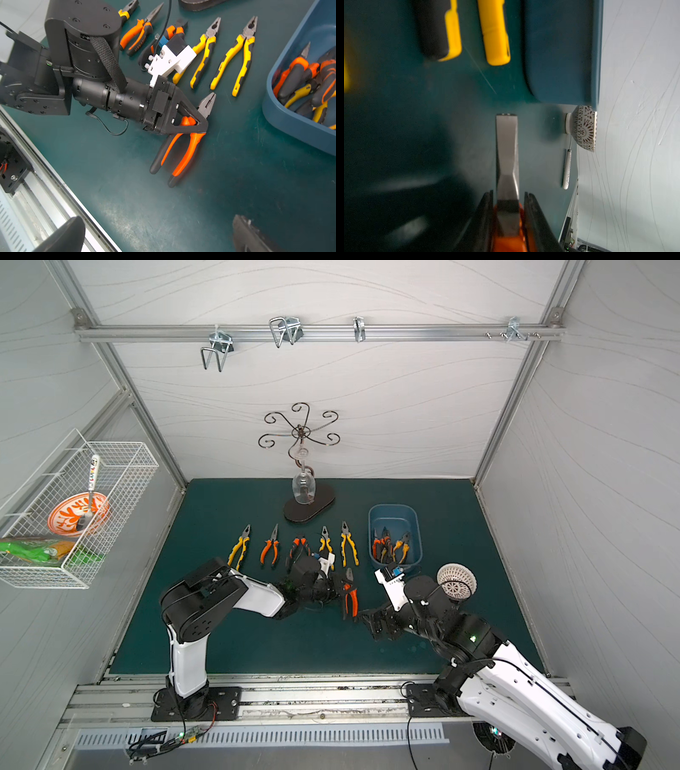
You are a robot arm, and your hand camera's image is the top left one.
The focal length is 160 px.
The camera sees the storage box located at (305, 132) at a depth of 20.8 centimetres.
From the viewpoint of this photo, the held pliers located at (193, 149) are 26.2 centimetres away.
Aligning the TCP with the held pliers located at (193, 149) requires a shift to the right.
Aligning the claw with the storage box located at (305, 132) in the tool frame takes 19.7 centimetres to the right and 0.2 centimetres up.
